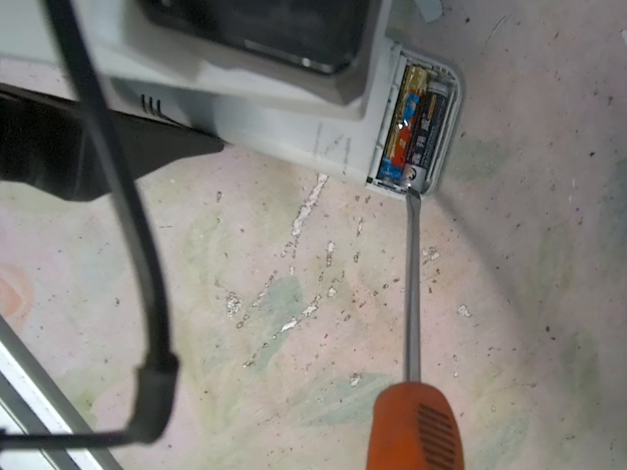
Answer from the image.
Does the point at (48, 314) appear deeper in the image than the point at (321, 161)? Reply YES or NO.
YES
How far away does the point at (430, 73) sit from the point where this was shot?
~0.188 m
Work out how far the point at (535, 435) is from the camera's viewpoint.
~0.205 m
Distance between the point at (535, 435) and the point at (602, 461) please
~0.043 m
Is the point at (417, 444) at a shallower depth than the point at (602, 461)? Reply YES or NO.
YES
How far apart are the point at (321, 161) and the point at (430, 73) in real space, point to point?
~0.058 m
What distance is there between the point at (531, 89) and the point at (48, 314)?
~0.237 m
